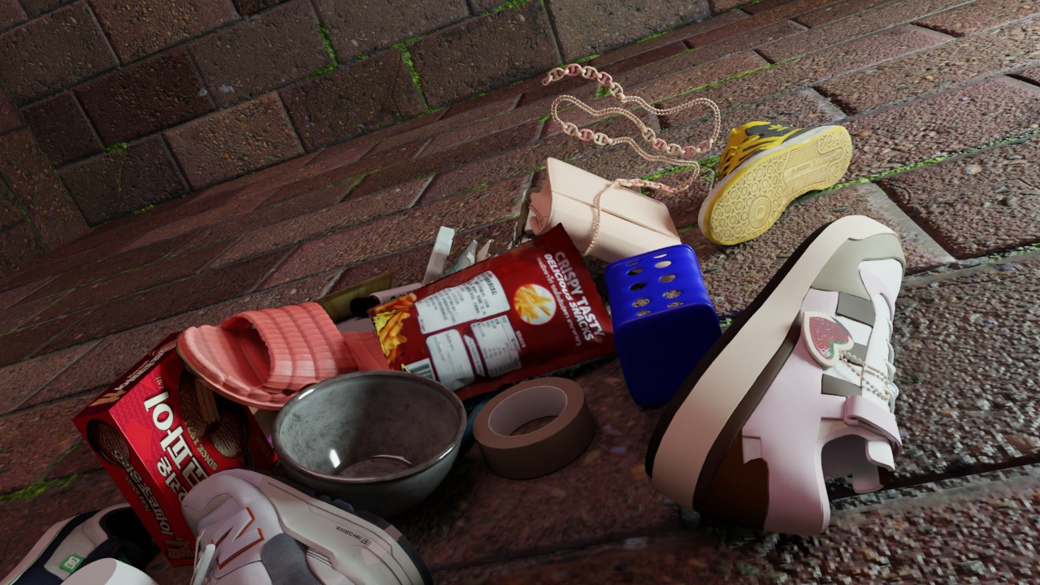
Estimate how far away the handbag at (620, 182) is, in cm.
75.8
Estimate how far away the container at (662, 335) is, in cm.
61.8
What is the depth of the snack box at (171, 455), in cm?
64.2
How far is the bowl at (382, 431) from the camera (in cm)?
58.0
